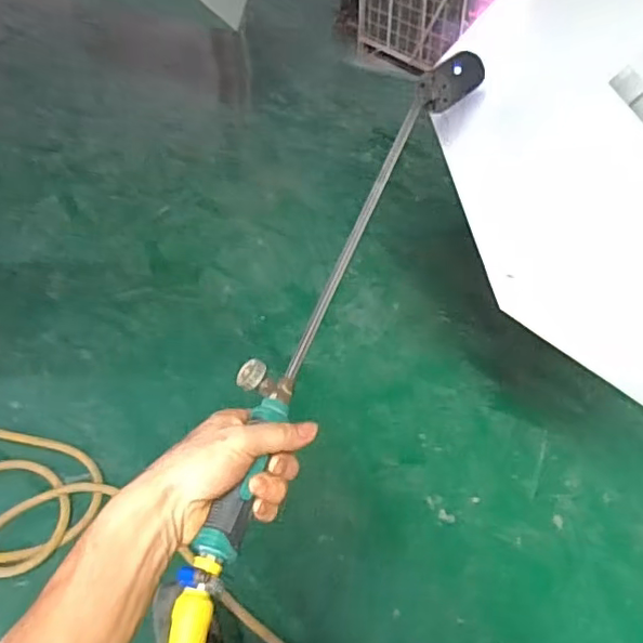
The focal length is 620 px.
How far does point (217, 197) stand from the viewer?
2091 millimetres

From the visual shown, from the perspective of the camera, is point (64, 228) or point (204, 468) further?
point (64, 228)

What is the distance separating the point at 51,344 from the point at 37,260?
0.445 metres

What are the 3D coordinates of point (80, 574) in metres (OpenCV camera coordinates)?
(-0.139, 0.146, 0.360)

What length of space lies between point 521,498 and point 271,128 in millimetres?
1755

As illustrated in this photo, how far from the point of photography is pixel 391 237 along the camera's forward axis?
1.933 m

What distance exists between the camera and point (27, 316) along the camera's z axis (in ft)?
5.638

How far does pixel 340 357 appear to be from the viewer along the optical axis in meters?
1.573

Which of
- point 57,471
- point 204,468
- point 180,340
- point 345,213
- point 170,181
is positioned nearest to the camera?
point 204,468

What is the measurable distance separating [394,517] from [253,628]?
34.2 cm

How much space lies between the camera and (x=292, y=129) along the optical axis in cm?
247.2

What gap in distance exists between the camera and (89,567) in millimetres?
364

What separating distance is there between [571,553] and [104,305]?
51.30 inches

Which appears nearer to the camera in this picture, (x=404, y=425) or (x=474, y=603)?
(x=474, y=603)

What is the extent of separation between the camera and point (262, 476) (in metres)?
0.432

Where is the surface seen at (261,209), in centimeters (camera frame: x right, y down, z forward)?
(-19.4, -36.2, 201.6)

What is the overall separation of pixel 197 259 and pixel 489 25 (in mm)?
1190

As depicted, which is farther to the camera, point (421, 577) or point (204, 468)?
point (421, 577)

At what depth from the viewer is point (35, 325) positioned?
5.507ft

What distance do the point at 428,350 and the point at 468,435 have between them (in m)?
0.272

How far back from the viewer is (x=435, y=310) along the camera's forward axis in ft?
5.640

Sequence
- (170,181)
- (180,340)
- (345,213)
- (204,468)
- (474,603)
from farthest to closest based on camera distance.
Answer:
(170,181)
(345,213)
(180,340)
(474,603)
(204,468)

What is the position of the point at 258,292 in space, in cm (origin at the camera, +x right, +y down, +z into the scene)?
(-17.8, -8.0, 175.0)
